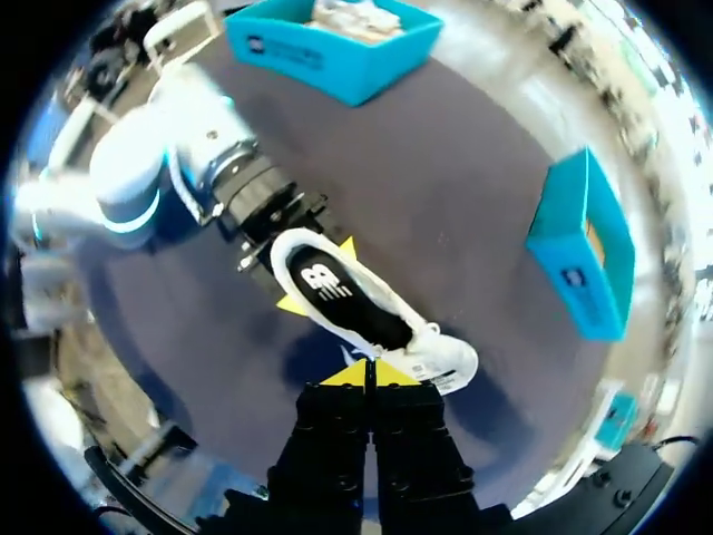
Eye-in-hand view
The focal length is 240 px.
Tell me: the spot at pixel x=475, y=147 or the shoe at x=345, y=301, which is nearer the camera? the shoe at x=345, y=301
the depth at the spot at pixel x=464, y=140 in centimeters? 38.0 centimeters
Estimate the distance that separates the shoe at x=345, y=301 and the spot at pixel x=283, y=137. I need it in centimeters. 28.1 centimeters
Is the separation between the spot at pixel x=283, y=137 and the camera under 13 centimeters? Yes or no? no
